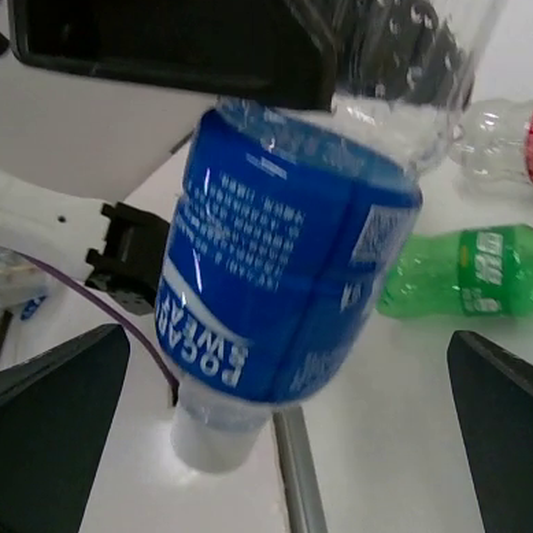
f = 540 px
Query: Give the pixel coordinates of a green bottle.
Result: (496, 269)
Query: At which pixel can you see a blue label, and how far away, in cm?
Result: (282, 269), 14.2cm
